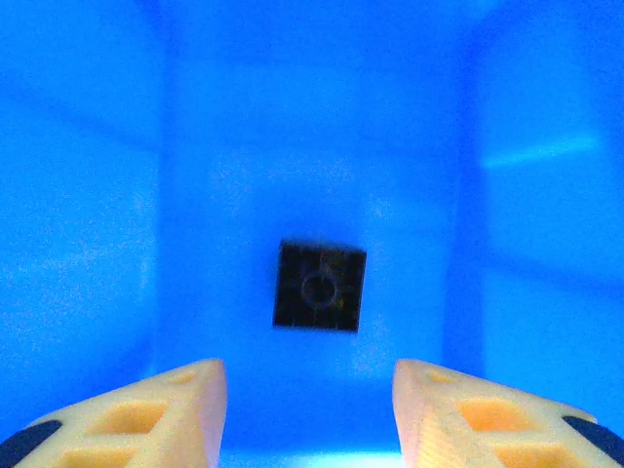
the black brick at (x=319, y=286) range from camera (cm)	14.1
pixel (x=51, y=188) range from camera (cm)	8.8
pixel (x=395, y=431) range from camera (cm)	16.8
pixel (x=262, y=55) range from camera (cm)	15.5
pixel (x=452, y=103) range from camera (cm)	15.9
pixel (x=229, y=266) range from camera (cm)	16.1
